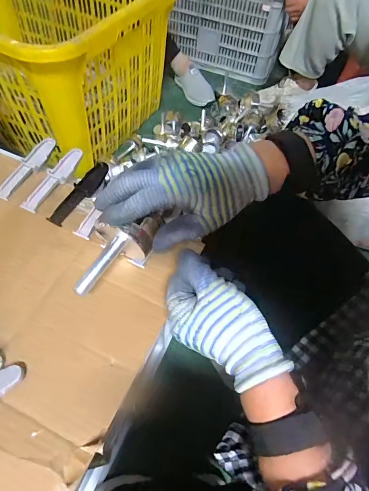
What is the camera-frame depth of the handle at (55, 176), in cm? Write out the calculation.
Edge pixels: (81, 151), (26, 210)
Actual size across the view: about 10.1 cm
Size in pixels = sqrt((81 - 26)^2 + (210 - 151)^2) = 81 px
Focal length: about 320 px
Distance from the camera = focal length * actual size / size in pixels = 320 * 10.1 / 81 = 39.9 cm
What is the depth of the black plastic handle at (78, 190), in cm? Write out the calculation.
Edge pixels: (50, 222), (108, 165)
Actual size across the view: about 10.0 cm
Size in pixels = sqrt((108 - 50)^2 + (222 - 165)^2) = 81 px
Distance from the camera = focal length * actual size / size in pixels = 320 * 10.0 / 81 = 39.5 cm
